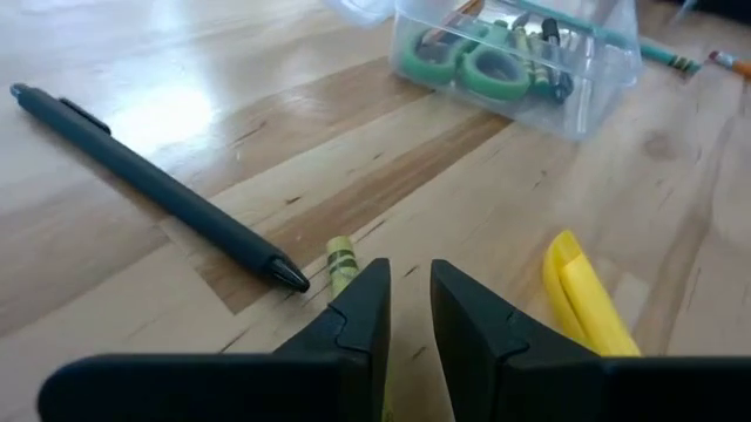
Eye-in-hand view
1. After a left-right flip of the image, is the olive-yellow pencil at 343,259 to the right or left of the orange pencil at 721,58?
right
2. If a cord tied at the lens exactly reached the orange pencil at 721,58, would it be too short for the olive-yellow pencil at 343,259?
no
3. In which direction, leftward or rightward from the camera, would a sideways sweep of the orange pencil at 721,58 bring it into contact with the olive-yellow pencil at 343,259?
leftward
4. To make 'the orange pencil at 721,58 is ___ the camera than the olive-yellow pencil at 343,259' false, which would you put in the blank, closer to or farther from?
closer to
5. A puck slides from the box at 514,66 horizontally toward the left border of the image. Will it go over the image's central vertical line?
yes
